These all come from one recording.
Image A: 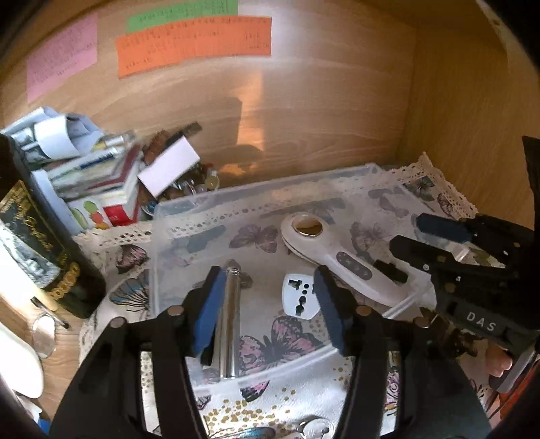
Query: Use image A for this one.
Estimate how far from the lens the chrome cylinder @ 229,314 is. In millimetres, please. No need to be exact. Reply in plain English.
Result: The camera sees the chrome cylinder @ 229,314 at a depth of 161 mm.
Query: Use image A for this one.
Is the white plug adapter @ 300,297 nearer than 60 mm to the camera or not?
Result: no
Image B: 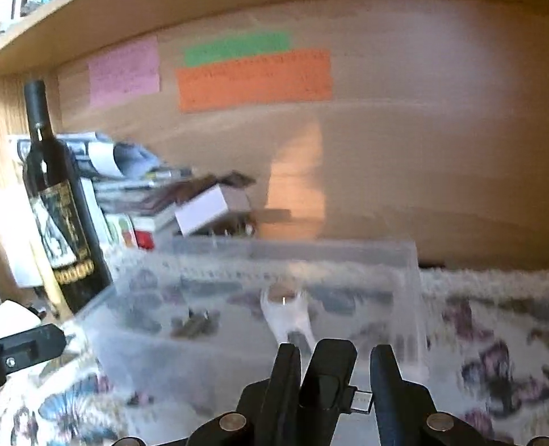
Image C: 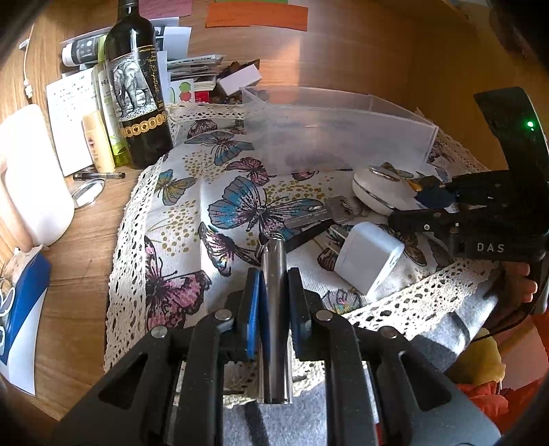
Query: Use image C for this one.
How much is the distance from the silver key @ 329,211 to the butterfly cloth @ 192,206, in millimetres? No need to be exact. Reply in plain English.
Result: The butterfly cloth @ 192,206 lies at a distance from the silver key @ 329,211 of about 115 mm.
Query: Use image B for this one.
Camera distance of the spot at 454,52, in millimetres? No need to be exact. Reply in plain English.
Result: Measured from the camera, the spot at 454,52 is 319 mm away.
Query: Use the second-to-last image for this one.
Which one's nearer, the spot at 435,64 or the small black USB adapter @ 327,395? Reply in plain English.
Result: Between the spot at 435,64 and the small black USB adapter @ 327,395, the one that comes first in depth is the small black USB adapter @ 327,395.
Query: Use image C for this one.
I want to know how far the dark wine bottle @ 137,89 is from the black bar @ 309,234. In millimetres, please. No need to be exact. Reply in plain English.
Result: The estimated distance from the black bar @ 309,234 to the dark wine bottle @ 137,89 is 245 mm.
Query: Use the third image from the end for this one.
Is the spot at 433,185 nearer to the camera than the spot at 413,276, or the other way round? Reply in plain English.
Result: In the depth comparison of the spot at 413,276 and the spot at 433,185, the closer one is the spot at 413,276.
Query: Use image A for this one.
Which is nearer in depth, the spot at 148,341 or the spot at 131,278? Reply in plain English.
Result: Comparing the spot at 148,341 and the spot at 131,278, the smaller distance from the camera belongs to the spot at 148,341.
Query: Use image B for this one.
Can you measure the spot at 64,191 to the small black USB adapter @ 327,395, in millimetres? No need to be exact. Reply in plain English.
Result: Going straight from the spot at 64,191 to the small black USB adapter @ 327,395 covers 364 mm.
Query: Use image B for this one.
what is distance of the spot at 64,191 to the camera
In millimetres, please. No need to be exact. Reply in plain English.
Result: The camera sees the spot at 64,191 at a depth of 345 mm.
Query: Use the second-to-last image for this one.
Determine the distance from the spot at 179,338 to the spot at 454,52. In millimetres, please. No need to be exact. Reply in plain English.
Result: The estimated distance from the spot at 454,52 to the spot at 179,338 is 412 mm.
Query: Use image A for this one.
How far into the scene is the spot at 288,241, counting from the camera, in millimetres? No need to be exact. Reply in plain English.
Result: Measured from the camera, the spot at 288,241 is 202 mm away.
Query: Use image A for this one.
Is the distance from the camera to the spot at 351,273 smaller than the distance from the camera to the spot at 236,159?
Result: yes
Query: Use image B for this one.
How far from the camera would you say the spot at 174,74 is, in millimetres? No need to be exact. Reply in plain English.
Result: The spot at 174,74 appears at a camera distance of 435 mm.
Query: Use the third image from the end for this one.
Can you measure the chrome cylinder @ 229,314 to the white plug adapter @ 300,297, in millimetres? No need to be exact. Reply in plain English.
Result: The 3D distance between the chrome cylinder @ 229,314 and the white plug adapter @ 300,297 comes to 63 mm.
